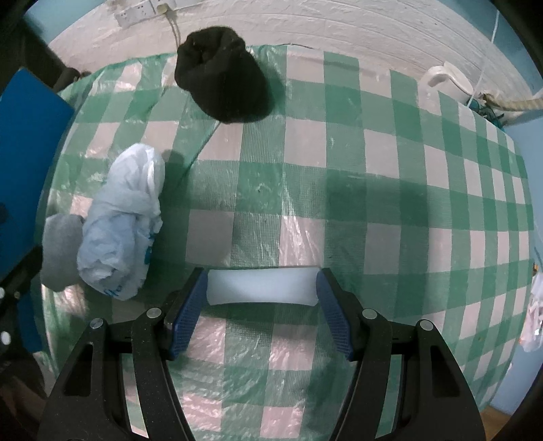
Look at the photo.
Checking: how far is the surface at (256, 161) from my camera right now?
Roughly 13.3 centimeters from the viewpoint.
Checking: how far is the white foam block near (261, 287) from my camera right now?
Roughly 12.0 centimeters from the viewpoint.
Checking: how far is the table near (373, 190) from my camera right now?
Roughly 12.9 centimeters from the viewpoint.
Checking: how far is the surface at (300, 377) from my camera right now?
Roughly 11.1 centimeters from the viewpoint.
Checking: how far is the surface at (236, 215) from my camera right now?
Roughly 13.0 centimeters from the viewpoint.
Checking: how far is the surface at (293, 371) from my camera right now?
Roughly 11.2 centimeters from the viewpoint.
